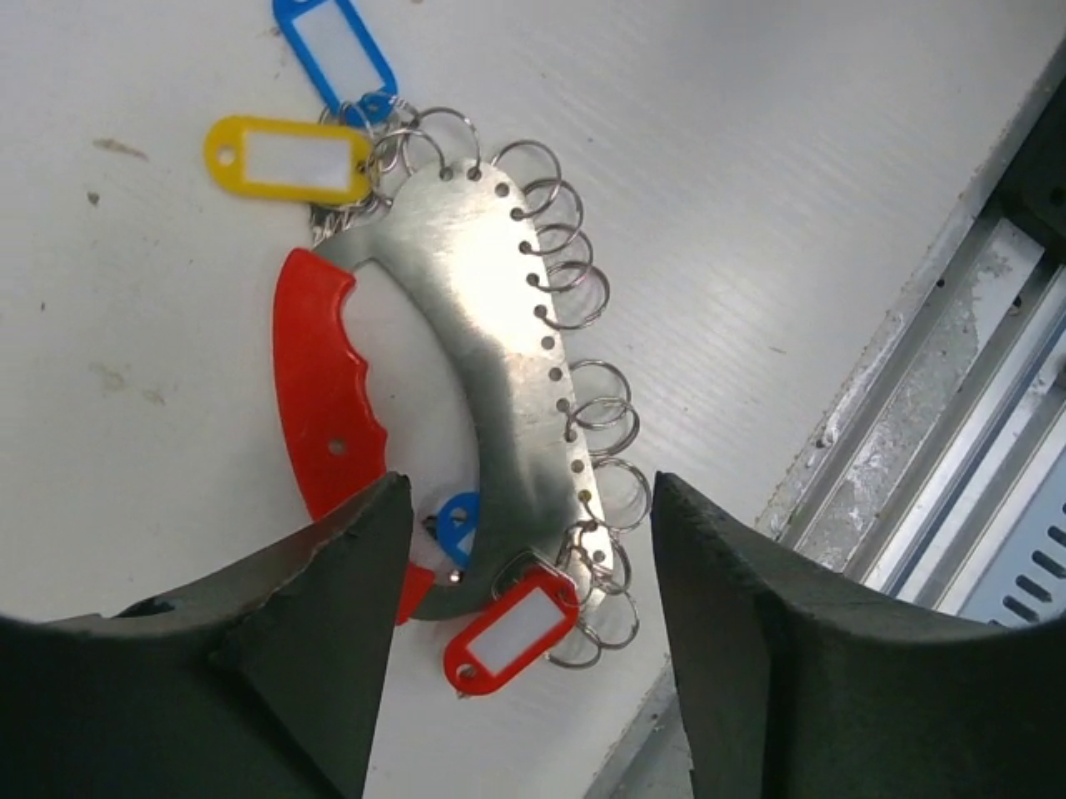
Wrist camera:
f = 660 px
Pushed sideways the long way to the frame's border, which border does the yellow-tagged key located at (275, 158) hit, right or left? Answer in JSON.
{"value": "right"}
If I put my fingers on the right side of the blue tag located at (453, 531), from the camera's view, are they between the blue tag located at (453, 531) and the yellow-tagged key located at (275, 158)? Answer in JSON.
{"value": "no"}
